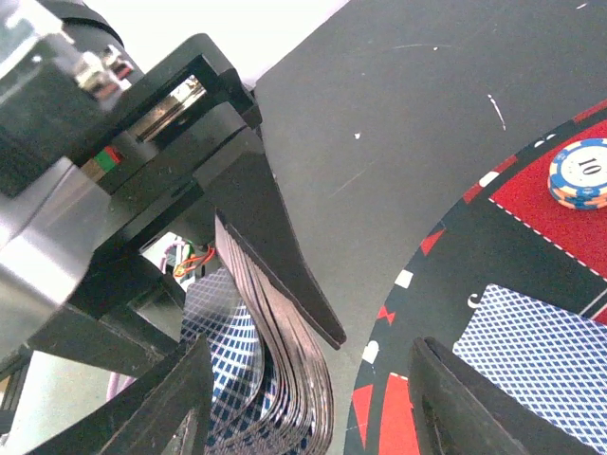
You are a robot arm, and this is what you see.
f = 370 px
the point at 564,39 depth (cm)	28
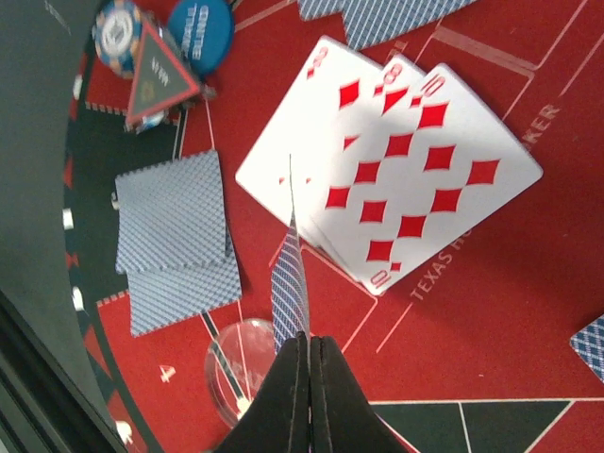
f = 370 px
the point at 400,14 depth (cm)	16
